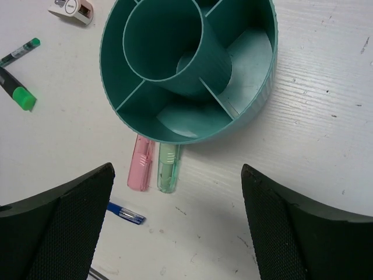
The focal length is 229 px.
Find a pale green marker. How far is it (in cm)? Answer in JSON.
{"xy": [168, 170], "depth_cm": 27.7}
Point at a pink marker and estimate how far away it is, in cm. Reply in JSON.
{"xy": [141, 169], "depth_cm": 29.1}
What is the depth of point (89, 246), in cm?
11.4
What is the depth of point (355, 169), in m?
0.213
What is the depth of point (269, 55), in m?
0.213
